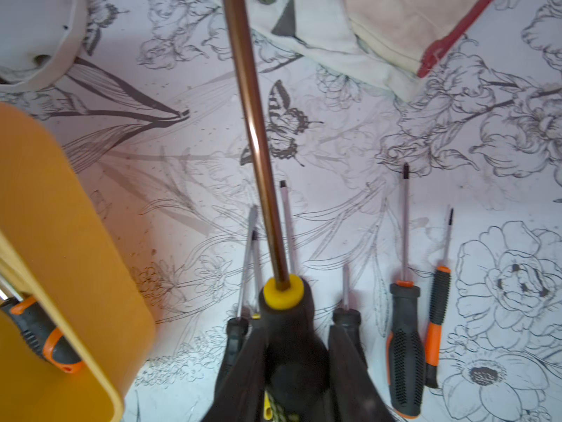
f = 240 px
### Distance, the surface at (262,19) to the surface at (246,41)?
23.0 cm

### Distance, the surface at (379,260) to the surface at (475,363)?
11.5 cm

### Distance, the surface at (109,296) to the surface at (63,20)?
29.0 cm

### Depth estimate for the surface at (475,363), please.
20.0 cm

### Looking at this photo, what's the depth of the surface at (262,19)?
24.5 cm

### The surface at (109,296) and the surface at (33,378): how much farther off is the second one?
5.6 cm

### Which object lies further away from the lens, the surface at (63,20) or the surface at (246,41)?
The surface at (63,20)

